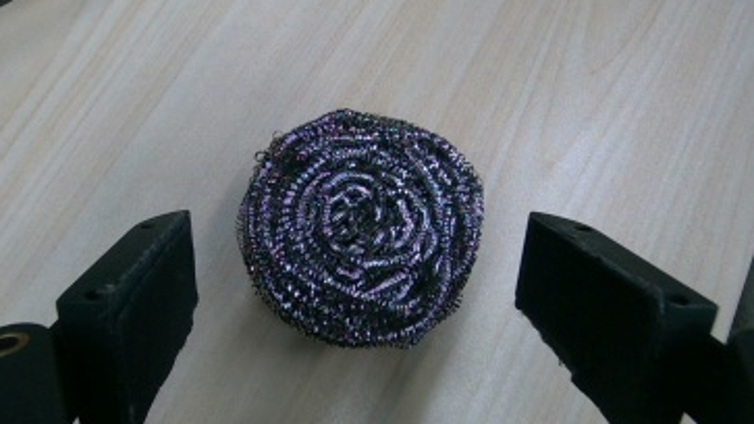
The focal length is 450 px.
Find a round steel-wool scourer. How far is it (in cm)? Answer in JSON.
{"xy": [362, 208], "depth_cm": 9.8}
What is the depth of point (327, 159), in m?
0.10
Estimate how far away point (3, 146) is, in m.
0.14
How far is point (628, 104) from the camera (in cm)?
15.2
